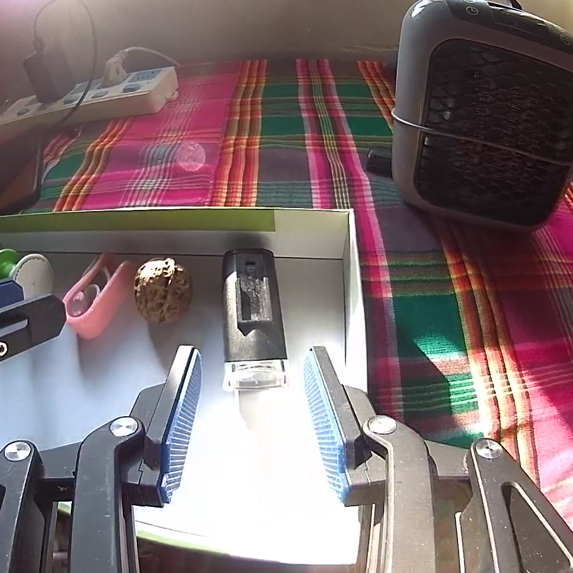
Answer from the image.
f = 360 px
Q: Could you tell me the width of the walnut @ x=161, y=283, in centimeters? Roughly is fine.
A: 3
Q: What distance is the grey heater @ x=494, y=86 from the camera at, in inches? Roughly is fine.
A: 5
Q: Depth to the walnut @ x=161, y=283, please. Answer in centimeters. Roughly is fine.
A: 16
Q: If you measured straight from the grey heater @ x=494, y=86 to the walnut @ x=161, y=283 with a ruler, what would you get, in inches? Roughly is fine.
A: 7
